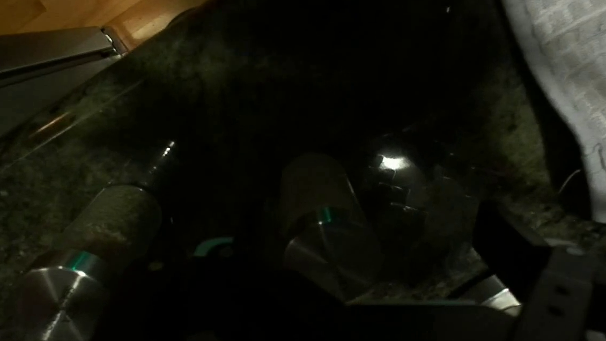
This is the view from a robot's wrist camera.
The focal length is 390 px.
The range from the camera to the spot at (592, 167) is 9.2 inches.
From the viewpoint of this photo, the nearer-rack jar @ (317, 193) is 7.6 inches away.
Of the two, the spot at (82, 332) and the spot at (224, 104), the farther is the spot at (224, 104).
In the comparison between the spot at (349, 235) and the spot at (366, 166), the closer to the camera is the spot at (349, 235).
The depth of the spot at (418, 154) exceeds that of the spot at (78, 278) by 3.5 inches.
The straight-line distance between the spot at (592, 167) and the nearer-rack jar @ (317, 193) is 6.6 inches.
